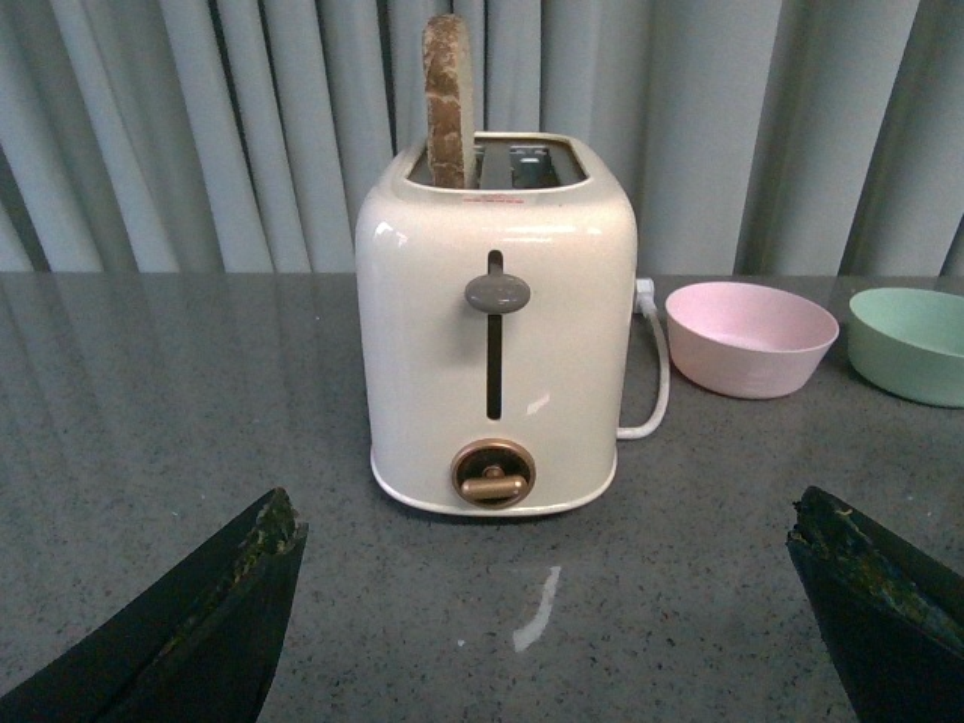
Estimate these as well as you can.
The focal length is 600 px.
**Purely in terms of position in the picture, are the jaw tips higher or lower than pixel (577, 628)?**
higher

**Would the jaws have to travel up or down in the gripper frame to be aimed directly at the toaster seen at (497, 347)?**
down

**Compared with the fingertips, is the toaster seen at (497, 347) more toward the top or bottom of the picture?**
top

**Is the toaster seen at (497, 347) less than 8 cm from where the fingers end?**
no

